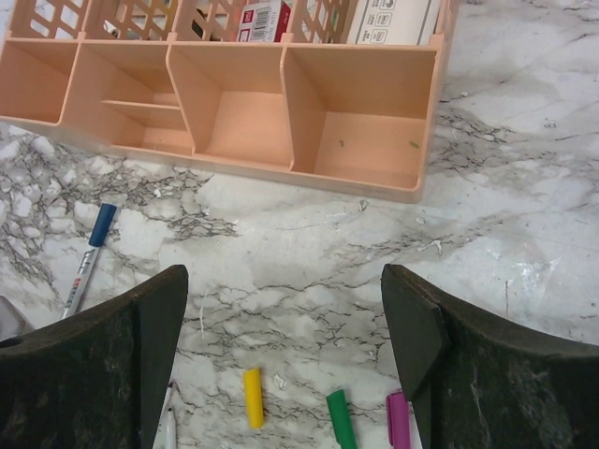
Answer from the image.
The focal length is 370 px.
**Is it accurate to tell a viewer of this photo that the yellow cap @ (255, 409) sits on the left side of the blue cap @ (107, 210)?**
No

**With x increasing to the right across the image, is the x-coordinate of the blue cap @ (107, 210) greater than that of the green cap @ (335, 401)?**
No

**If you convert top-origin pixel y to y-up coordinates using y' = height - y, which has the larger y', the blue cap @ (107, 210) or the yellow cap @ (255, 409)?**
The blue cap

